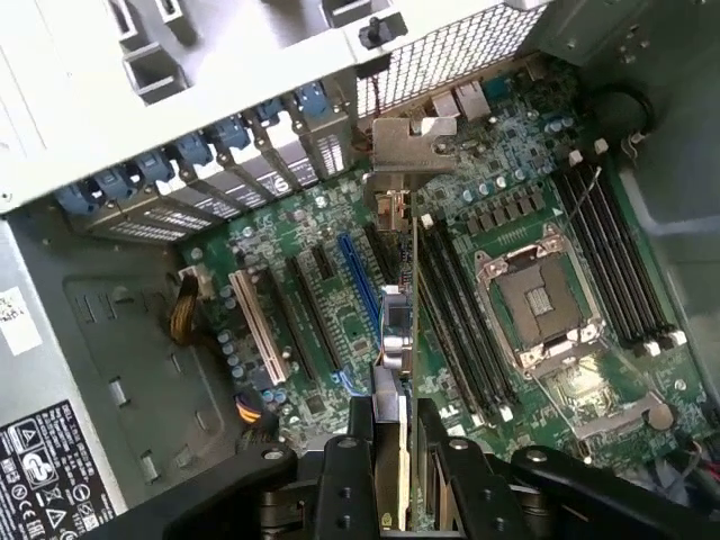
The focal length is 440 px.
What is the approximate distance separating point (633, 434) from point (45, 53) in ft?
1.777

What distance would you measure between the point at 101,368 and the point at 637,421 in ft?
1.153

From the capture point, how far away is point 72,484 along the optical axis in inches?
7.15

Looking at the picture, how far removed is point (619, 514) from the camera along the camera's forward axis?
0.265ft

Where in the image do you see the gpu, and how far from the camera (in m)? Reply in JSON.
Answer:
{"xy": [396, 339], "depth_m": 0.146}

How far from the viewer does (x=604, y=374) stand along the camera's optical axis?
1.062 feet

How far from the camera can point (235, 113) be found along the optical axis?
0.177 m

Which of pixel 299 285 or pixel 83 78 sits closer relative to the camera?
pixel 299 285

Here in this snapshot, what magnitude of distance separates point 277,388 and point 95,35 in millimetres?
313

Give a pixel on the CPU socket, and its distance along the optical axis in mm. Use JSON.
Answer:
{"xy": [540, 297], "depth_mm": 324}

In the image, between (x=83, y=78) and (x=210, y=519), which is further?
(x=83, y=78)

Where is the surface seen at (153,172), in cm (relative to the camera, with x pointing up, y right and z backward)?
(4.8, -9.7, -20.8)

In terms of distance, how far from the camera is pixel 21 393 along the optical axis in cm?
18.2

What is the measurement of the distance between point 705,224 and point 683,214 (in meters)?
0.018

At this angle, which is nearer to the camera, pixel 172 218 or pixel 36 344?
pixel 36 344

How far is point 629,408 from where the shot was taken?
27.3 centimetres

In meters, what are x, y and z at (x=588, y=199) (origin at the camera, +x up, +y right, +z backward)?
(0.056, 0.169, -0.323)

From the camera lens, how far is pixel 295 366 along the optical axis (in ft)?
1.066

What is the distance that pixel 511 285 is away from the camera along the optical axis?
32.3cm
